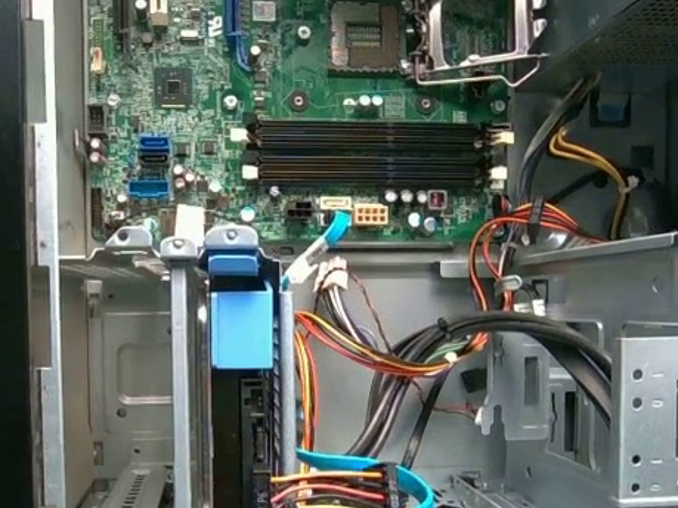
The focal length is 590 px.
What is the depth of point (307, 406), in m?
0.298
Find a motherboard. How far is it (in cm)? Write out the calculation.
Position in the image: (259, 99)
Opposite edges: (89, 104), (505, 104)
Span in the image = 505 - 89 = 416 px
Physical span ~ 24.2 cm
Distance from the camera = focal length * physical span / span in the image = 590 * 24.2 / 416 = 34.3 cm
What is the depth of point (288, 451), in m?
0.211
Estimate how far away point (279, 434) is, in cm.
21.1
